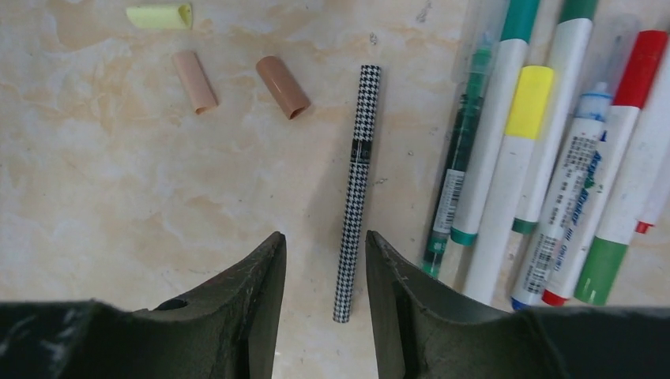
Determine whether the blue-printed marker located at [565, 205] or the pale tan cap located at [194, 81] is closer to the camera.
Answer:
the blue-printed marker
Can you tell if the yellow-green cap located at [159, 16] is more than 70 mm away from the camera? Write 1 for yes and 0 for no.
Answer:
1
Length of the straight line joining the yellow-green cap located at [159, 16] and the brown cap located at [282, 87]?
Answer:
77 mm
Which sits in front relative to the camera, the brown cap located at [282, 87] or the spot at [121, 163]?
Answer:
the brown cap located at [282, 87]
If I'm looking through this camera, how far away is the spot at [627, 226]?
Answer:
144 mm
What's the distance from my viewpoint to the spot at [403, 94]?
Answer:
164 mm
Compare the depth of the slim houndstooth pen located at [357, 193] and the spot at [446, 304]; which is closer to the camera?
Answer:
the spot at [446, 304]
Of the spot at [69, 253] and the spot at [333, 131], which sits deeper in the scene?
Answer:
the spot at [69, 253]
